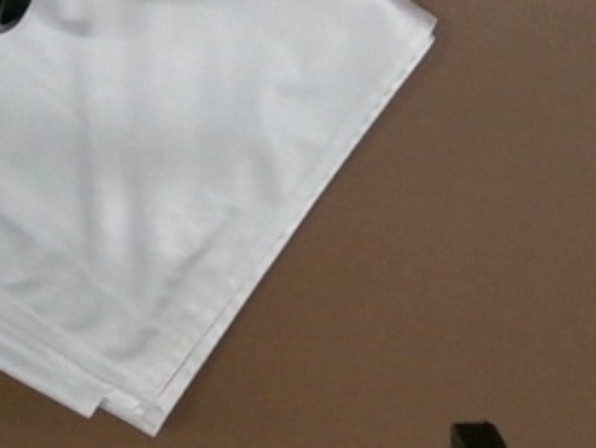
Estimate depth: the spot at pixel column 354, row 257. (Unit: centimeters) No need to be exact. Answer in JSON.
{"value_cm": 50}

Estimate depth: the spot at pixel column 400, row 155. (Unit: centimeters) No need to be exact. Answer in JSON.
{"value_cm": 48}

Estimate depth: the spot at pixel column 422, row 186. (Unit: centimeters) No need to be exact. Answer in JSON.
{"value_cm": 49}

